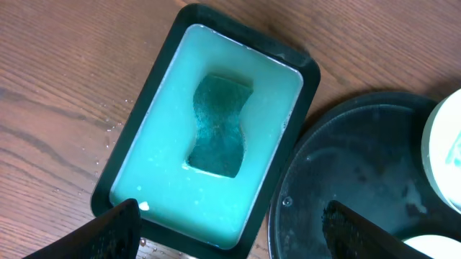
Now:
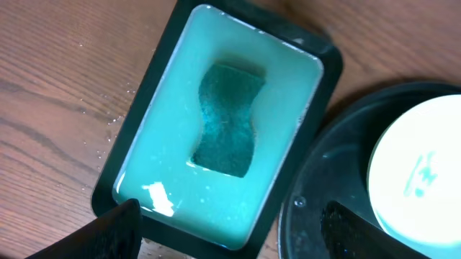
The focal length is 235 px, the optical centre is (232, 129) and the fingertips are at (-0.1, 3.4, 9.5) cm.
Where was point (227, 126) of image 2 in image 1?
[219, 130]
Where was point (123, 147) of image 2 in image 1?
[122, 152]
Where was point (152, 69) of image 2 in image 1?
[151, 79]
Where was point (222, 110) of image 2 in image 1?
[215, 116]
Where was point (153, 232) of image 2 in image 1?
[150, 232]
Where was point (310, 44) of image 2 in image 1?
[291, 58]
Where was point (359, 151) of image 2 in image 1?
[337, 153]
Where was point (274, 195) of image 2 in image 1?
[263, 195]
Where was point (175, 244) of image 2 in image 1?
[172, 244]
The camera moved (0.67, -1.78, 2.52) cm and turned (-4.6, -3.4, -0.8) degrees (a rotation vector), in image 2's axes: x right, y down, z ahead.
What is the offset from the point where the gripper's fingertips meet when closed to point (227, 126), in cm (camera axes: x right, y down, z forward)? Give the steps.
Same point in image 1: (219, 130)
Lens distortion: small
With the camera's turn undone = (219, 130) rotated by (4.6, 3.4, 0.8) degrees = (233, 111)
Disparity in y = 111 − 126 = -15 px
Pixels from centre = 111 − 129 = -18 px
Depth = (focal length × move down − pixels from centre × move ahead) / disparity = (235 × (-1.78) − (-18) × 2.52) / (-15) = (-418.3 − (-45.36)) / (-15) = -372.94 / (-15) = 24.9 cm
Right of the camera = (x − centre x) × depth / focal length = (227 − 232) × 24.9 / 235 = -0.5 cm
Down from the camera = (y − centre y) × depth / focal length = (126 − 129) × 24.9 / 235 = -0.3 cm
From the fingertips = (right, down, depth) − fingertips = (-0.5, -0.3, 24.9) − (-0.1, 3.4, 9.5) = (-0.4, -3.7, 15.4) cm
Between the fingers? no
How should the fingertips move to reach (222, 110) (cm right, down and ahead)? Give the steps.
Same point in image 1: (215, 116)
Lens distortion: small
With the camera's turn undone = (215, 116) rotated by (4.6, 3.4, 0.8) degrees = (229, 97)
Disparity in y = 97 − 110 = -13 px
Pixels from centre = 97 − 129 = -32 px
Depth = (focal length × move down − pixels from centre × move ahead) / disparity = (235 × (-1.78) − (-32) × 2.52) / (-13) = (-418.3 − (-80.64)) / (-13) = -337.66 / (-13) = 26.0 cm
Right of the camera = (x − centre x) × depth / focal length = (222 − 232) × 26.0 / 235 = -1.1 cm
Down from the camera = (y − centre y) × depth / focal length = (110 − 129) × 26.0 / 235 = -2.1 cm
From the fingertips = (right, down, depth) − fingertips = (-1.1, -2.1, 26.0) − (-0.1, 3.4, 9.5) = (-1.0, -5.5, 16.5) cm
Between the fingers? no
